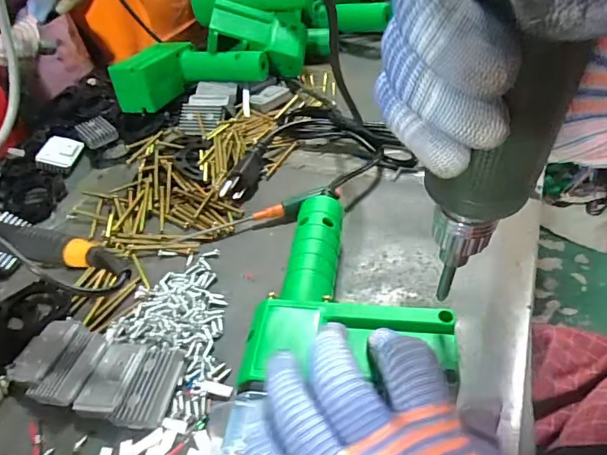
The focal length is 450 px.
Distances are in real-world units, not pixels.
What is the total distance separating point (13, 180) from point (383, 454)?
45.4 cm

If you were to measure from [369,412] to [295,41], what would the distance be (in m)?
0.462

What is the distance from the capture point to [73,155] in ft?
1.576

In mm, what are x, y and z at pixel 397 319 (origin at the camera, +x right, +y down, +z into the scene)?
(51, 50, 246)

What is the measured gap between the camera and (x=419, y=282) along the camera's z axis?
32.3 cm

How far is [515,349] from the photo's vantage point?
28.3 cm

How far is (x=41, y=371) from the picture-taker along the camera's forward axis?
0.288 metres

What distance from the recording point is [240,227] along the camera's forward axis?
382mm

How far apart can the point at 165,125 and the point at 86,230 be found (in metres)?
0.162

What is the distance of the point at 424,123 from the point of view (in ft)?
0.457

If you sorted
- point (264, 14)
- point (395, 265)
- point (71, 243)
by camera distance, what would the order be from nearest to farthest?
point (71, 243)
point (395, 265)
point (264, 14)

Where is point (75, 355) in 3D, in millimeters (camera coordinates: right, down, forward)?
(-147, 82, 292)

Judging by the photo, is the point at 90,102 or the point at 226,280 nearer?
the point at 226,280

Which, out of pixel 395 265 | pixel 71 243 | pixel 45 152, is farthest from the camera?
pixel 45 152

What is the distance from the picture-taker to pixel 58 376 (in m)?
0.282

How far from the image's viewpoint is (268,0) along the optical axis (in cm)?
57.6

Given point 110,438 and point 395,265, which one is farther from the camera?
point 395,265

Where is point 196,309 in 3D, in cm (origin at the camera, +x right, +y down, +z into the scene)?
(-7.7, 5.9, 32.3)

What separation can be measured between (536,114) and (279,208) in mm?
263

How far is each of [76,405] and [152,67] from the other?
1.177 feet

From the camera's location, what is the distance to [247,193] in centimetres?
41.2

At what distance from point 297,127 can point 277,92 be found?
0.292 feet
